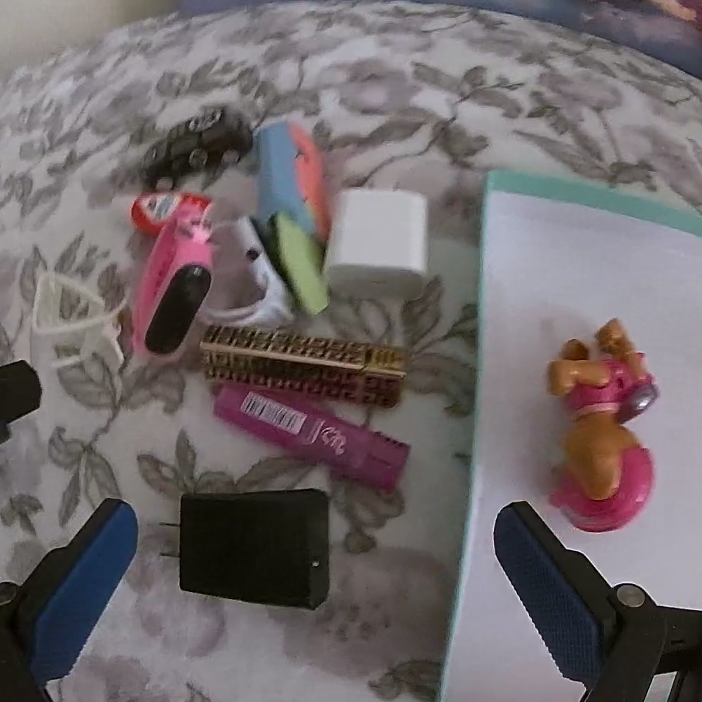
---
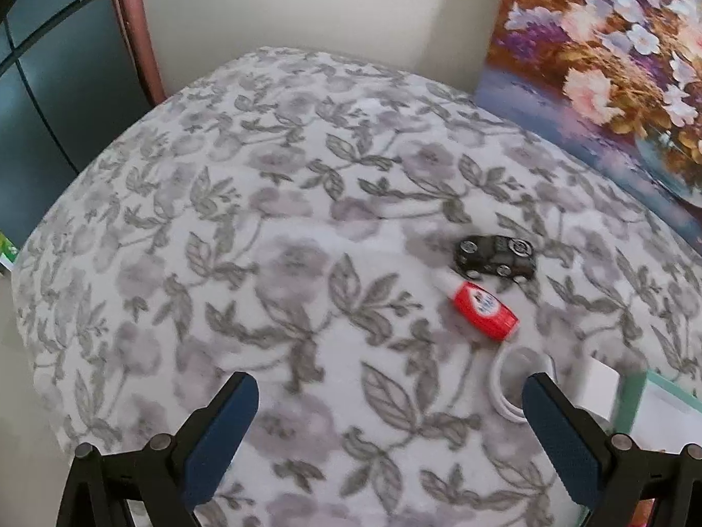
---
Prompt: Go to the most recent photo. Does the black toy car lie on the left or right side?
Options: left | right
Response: right

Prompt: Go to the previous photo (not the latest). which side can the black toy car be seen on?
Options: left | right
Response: left

